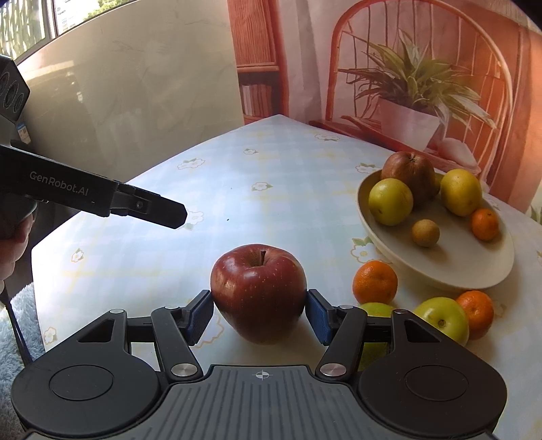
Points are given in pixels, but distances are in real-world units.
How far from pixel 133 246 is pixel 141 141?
842 mm

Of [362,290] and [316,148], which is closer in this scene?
[362,290]

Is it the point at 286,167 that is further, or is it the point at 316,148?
the point at 316,148

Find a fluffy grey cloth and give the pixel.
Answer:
(30, 316)

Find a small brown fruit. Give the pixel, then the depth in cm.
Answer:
[425,233], 19.7 cm

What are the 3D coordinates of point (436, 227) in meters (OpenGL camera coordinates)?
(0.164, 0.009, -0.194)

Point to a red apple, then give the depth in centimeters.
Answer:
(258, 288), 11.5 centimeters

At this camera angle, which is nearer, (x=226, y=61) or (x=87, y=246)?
(x=87, y=246)

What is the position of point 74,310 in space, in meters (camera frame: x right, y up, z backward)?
(-0.188, -0.075, -0.197)

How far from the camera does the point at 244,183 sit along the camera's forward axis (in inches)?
12.89

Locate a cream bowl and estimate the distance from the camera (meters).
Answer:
(440, 281), 0.154 meters

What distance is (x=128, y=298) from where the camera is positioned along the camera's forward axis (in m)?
0.207

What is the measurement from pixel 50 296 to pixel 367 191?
0.379 metres

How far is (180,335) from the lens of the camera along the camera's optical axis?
74 mm

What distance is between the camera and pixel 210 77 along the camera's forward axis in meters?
0.806

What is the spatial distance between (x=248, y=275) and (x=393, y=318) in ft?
0.220

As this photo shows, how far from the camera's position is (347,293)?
0.193 metres

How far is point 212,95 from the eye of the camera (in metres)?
0.856

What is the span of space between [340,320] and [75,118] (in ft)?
3.802

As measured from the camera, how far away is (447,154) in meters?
0.379

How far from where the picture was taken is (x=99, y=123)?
801 millimetres
